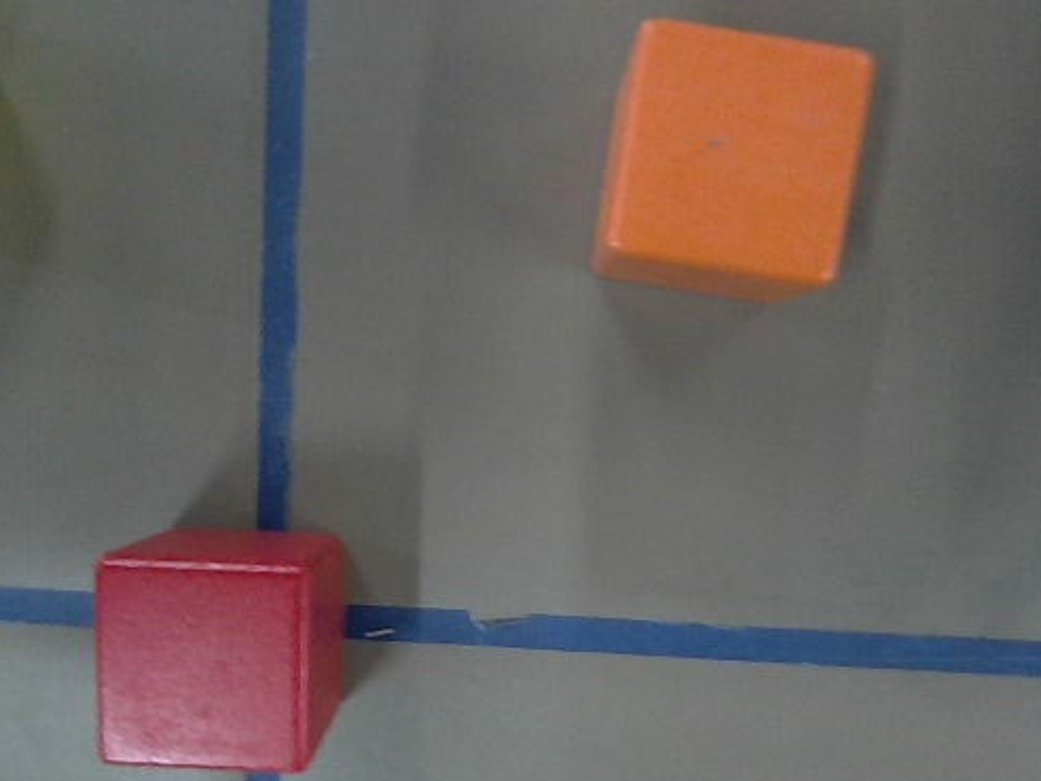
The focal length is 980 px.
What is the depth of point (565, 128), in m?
0.257
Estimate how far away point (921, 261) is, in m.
0.258
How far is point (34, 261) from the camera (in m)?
0.264
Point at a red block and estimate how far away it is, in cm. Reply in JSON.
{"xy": [218, 623], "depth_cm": 22.3}
